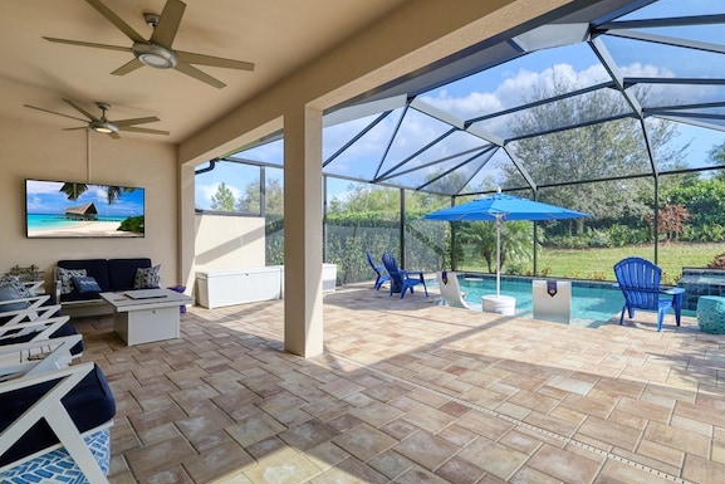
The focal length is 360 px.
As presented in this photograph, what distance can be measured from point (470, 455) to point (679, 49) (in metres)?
4.51

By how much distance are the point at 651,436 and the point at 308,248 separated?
305cm

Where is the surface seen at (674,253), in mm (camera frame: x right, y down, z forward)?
(6949, 250, 7768)

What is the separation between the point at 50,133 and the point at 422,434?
6602 mm

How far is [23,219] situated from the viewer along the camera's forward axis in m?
5.23

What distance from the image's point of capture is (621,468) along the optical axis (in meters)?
1.84

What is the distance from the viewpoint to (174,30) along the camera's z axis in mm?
2520

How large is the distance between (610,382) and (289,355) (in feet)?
9.67

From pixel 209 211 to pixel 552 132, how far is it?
6755mm

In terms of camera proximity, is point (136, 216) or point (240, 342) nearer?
point (240, 342)

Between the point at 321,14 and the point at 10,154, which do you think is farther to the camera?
the point at 10,154

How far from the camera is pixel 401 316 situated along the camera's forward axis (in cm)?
546

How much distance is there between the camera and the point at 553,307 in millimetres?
5167

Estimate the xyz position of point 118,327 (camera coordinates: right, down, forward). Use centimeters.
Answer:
(-303, 106, 450)

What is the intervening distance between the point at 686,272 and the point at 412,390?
7650 mm

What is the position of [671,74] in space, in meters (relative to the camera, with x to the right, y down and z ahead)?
(3.74, -2.02, 4.23)

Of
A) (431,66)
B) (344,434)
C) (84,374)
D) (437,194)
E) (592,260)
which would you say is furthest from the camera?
(437,194)

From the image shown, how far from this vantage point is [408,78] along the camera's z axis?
3756 mm

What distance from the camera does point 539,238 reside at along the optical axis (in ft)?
30.3

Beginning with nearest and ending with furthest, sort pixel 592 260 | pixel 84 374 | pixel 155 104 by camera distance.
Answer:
pixel 84 374, pixel 155 104, pixel 592 260

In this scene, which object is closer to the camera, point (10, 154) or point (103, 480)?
point (103, 480)

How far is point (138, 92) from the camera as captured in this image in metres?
4.30

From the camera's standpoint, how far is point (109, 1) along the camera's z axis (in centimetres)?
269
